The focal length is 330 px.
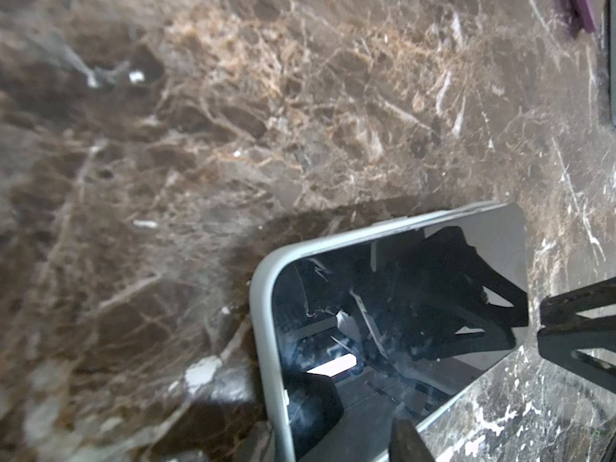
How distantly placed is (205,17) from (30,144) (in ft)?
0.169

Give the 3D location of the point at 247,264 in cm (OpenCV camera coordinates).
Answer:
(-1.7, 0.9, 9.6)

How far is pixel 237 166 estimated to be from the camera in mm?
96

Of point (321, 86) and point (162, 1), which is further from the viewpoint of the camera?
point (321, 86)

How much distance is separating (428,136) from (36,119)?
13.5cm

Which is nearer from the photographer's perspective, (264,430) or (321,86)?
(264,430)

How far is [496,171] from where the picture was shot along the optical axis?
0.605ft

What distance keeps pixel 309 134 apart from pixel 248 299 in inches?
2.11

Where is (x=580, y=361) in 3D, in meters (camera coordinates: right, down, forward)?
(0.130, 0.058, 0.144)

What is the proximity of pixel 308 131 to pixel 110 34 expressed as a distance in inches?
2.16

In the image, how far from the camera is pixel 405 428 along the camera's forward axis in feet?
0.270

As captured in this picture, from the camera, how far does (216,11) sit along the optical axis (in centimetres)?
9.6

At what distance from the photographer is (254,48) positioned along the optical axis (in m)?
0.102

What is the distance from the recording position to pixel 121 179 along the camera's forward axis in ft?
0.264

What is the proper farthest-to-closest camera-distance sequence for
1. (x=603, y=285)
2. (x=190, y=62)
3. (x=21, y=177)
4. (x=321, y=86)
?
(x=603, y=285)
(x=321, y=86)
(x=190, y=62)
(x=21, y=177)

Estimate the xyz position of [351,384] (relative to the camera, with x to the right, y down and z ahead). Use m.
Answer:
(0.014, 0.045, 0.099)

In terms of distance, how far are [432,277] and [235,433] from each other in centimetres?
8.4

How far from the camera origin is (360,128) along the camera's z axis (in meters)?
0.124

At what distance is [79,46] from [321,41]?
0.070 meters

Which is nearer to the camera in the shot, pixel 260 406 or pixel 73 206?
pixel 73 206

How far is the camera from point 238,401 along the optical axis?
0.303 feet

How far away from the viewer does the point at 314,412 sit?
0.092 metres

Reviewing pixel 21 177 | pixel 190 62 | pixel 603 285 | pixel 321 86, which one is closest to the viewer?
pixel 21 177
